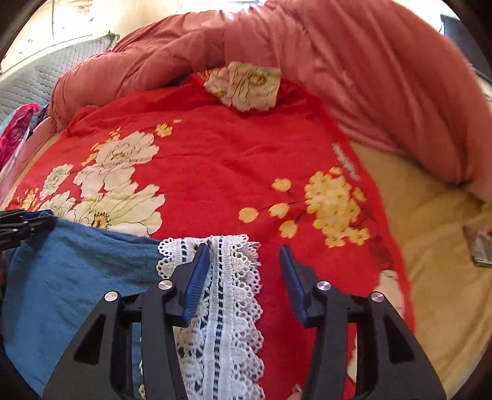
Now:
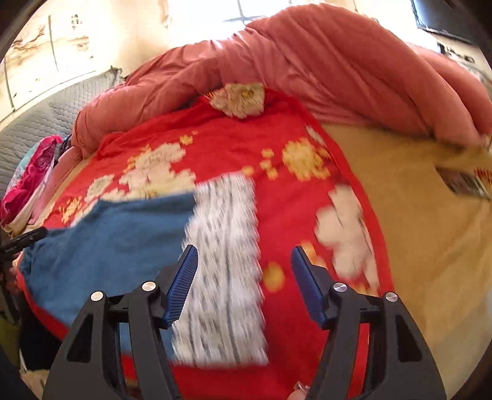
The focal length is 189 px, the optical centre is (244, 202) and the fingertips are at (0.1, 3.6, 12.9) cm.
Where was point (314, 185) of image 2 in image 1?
[347, 255]
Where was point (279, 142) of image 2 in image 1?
[297, 163]
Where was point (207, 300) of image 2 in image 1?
out of view
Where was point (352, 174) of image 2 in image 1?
[393, 239]
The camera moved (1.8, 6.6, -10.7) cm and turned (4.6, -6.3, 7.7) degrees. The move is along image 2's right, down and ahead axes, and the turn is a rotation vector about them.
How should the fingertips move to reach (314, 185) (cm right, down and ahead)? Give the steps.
In image 1: (347, 255)
Lens distortion: too large to triangulate
Depth by eye ≈ 22.2 cm
Right of the camera ≈ 8.6 cm
Down from the camera ≈ -2.2 cm
Offset = (right, down, depth) − fingertips = (8.6, -2.2, 22.2) − (0.1, 3.6, 12.9) = (8.5, -5.8, 9.3) cm
If I closed now, would that point be between the fingertips? no
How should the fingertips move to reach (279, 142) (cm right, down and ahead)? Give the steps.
In image 1: (297, 163)
Lens distortion: small
Without the rotation = (297, 163) rotated by (-4.6, 6.3, -7.7) degrees = (314, 169)
Shift in x = 314 − 279 = 35 px
Pixels from centre = 314 − 244 = 70 px
Depth = (focal length × move right − pixels from centre × move ahead) / shift = (189 × 1.8 − 70 × (-10.7)) / 35 = (340.2 − (-749)) / 35 = 1089.2 / 35 = 31.1 cm
Right of the camera ≈ 5.9 cm
Down from the camera ≈ -10.4 cm
Offset = (right, down, depth) − fingertips = (5.9, -10.4, 31.1) − (0.1, 3.6, 12.9) = (5.8, -14.0, 18.2) cm
If I closed now, would that point be between the fingertips? no
